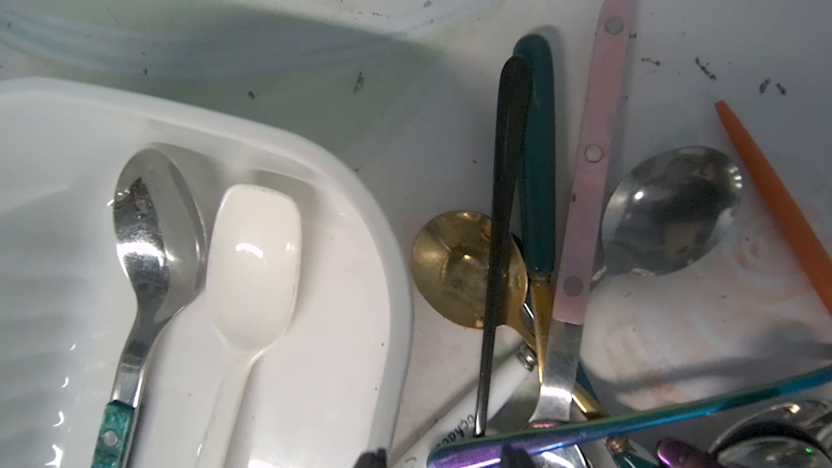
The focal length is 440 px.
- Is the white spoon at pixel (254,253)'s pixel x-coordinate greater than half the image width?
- No.
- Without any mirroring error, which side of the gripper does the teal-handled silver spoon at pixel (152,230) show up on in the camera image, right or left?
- Left.
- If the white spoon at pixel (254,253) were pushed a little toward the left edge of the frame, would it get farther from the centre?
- Yes.
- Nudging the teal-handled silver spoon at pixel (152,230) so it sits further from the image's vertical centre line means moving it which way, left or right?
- Left.
